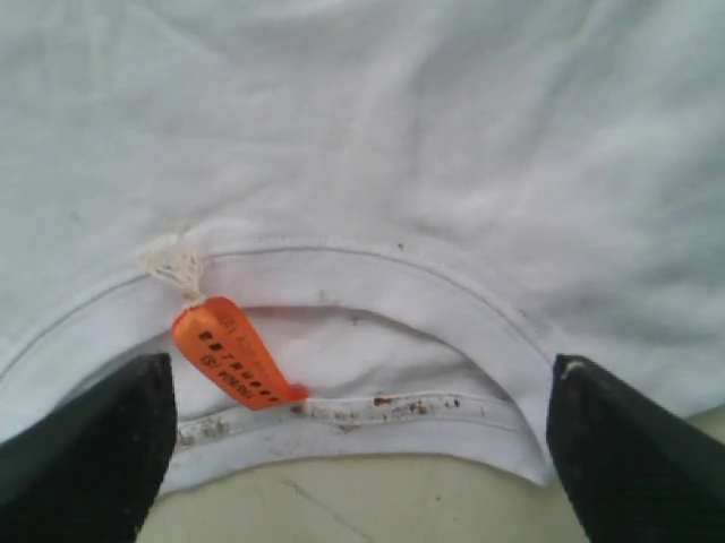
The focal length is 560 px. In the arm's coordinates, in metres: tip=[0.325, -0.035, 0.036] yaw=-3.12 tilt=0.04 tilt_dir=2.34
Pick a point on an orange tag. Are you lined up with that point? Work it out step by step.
Orange tag: pixel (215, 334)
Spot straight below the gripper: (360, 288)
Offset right in the picture ~ -0.040 m
Offset up in the picture ~ -0.004 m
Picture right, in the arm's axes = (cos(yaw), sin(yaw)) = (cos(-3.12), sin(-3.12)) = (-1.000, -0.022)
Picture up, in the arm's axes = (-sin(yaw), cos(yaw)) = (0.022, -1.000)
Move = offset right * picture right + offset up * picture up = -0.040 * (-1.000, -0.022) + (-0.004) * (0.022, -1.000) = (0.040, 0.005) m
Target = tip + move = (0.325, -0.035) + (0.040, 0.005) = (0.365, -0.030) m
Length of the move = sqrt(0.040**2 + 0.005**2) = 0.040 m
Lined up (within 0.02 m)? 0.040 >= 0.02, so no
